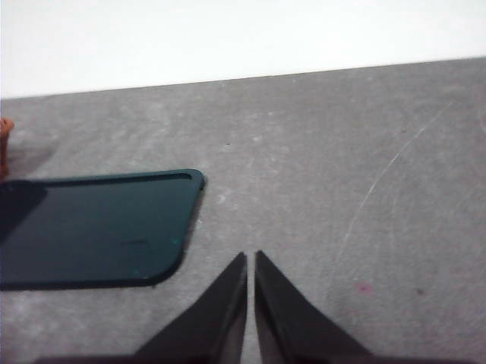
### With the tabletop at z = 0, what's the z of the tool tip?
0.115 m

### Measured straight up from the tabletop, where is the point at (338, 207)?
0.000 m

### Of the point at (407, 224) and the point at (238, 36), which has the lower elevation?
the point at (407, 224)

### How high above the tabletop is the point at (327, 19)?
0.089 m

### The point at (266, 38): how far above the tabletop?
0.069 m

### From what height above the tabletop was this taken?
0.207 m

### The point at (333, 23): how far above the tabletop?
0.082 m

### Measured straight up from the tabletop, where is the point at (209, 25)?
0.103 m

